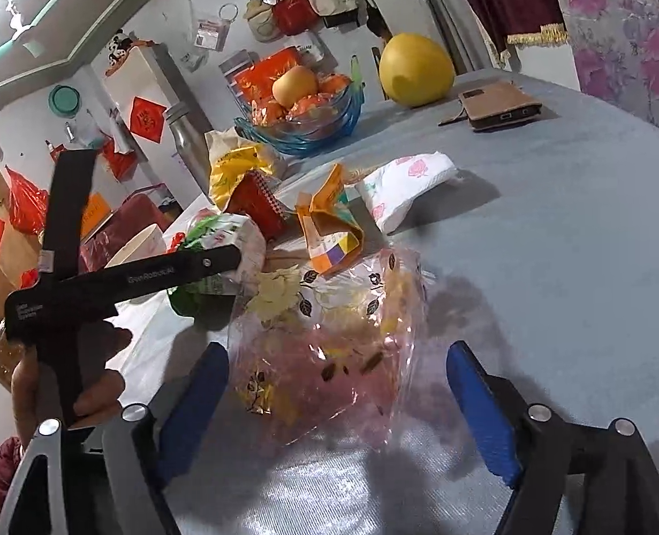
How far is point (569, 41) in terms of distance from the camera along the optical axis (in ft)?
1.27

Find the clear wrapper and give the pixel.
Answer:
[332,350]

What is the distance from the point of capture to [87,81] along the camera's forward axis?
7.016 feet

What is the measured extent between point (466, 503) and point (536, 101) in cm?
34.6

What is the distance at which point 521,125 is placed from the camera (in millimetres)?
278

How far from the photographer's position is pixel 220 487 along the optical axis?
0.13 meters

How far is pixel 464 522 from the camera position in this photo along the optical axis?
0.08 meters

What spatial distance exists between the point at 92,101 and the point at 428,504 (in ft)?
11.71

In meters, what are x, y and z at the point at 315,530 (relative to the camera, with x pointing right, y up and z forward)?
(-0.006, -0.104, 0.100)

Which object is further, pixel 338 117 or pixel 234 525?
pixel 338 117

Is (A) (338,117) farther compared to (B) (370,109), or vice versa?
(B) (370,109)

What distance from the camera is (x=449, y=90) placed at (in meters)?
0.47

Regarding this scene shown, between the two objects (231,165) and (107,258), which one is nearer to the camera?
(231,165)

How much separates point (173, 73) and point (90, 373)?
9.183ft

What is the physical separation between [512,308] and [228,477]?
16.2 centimetres

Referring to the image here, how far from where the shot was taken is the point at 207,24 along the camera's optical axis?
6.323 feet

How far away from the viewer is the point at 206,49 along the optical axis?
6.753 ft

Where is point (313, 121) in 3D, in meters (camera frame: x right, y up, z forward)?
(-0.026, 0.231, 0.488)
